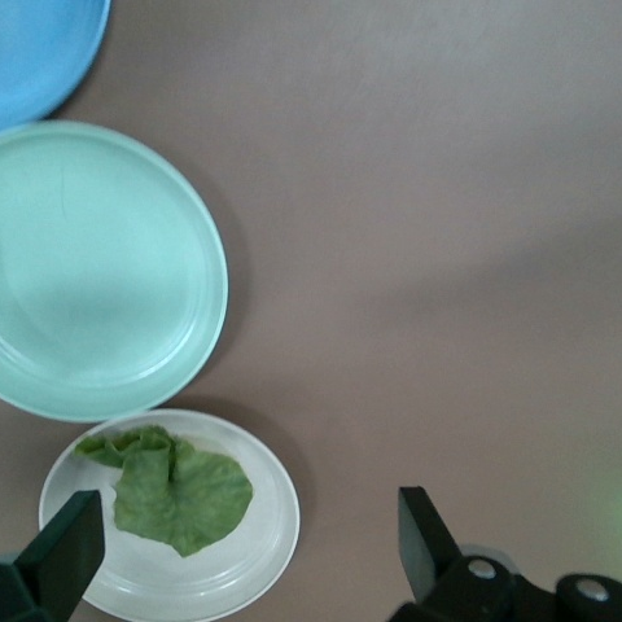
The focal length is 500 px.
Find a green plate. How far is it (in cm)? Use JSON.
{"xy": [74, 272], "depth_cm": 34.1}
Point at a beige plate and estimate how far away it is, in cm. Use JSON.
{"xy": [258, 544], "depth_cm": 40.7}
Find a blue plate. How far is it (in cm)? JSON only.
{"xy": [36, 79], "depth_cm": 30.0}
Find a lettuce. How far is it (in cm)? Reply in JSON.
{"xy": [169, 486], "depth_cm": 37.8}
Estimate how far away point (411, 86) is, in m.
0.325
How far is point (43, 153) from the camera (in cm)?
31.2
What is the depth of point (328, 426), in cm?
39.4
